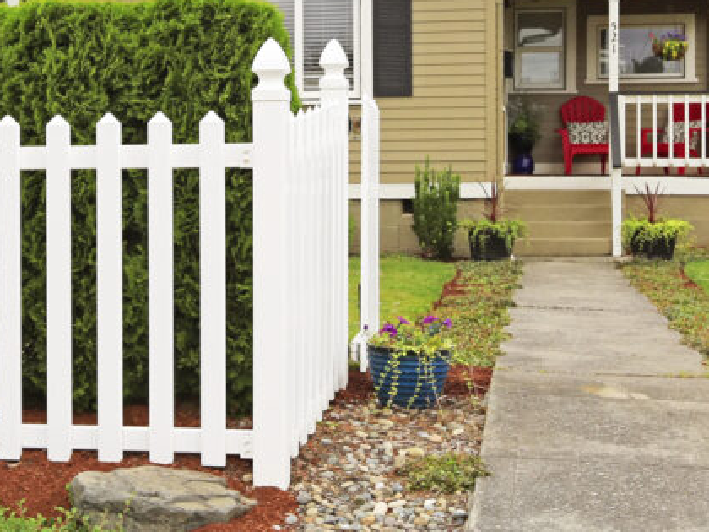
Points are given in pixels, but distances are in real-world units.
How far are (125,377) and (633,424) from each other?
2.08 meters

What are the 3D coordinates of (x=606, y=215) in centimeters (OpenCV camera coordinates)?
(276, -57, 1340)

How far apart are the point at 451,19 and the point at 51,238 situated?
895cm

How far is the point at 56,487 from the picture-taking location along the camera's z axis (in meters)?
4.07

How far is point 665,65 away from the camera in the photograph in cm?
1592

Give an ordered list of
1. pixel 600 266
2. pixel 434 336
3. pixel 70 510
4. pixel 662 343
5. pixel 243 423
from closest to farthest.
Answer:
1. pixel 70 510
2. pixel 243 423
3. pixel 434 336
4. pixel 662 343
5. pixel 600 266

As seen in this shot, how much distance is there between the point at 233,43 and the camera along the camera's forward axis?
449cm

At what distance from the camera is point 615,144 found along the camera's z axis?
1317 centimetres

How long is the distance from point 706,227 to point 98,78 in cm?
1031

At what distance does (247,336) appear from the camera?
464 centimetres

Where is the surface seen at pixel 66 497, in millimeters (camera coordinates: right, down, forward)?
(-951, 760, 3979)

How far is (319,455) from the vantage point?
15.4ft

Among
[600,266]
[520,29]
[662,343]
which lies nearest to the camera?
[662,343]

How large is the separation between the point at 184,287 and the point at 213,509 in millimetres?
1067

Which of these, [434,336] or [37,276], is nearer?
[37,276]

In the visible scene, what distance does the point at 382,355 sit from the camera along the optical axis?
18.1 ft

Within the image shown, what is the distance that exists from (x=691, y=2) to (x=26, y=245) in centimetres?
1288

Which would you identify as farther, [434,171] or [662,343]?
[434,171]

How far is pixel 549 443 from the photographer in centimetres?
477

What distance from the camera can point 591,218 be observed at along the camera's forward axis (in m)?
13.4

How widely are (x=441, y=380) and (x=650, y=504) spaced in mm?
1464

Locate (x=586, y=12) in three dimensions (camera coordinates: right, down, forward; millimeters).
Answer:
(3043, -3336, 15831)
